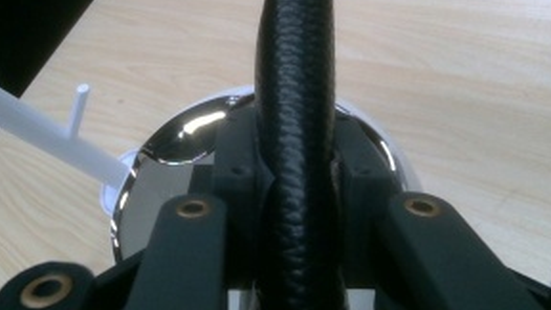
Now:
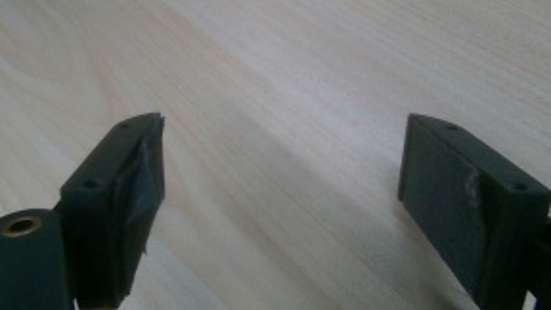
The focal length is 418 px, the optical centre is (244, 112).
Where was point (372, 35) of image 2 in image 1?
out of view
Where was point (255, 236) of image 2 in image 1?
out of view
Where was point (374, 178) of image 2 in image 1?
out of view
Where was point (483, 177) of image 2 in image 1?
on the gripper
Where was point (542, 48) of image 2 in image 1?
out of view
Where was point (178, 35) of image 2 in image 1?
out of view
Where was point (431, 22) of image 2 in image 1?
out of view
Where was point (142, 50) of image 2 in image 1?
out of view
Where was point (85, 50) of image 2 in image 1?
out of view
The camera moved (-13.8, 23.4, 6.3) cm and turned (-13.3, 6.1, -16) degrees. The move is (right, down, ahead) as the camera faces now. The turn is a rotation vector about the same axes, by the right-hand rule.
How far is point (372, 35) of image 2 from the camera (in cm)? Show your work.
In image 1: out of view, so can't triangulate
Estimated depth ~ 14.0 cm
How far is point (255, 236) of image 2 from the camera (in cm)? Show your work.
In image 1: out of view, so can't triangulate
Estimated depth ~ 12.2 cm
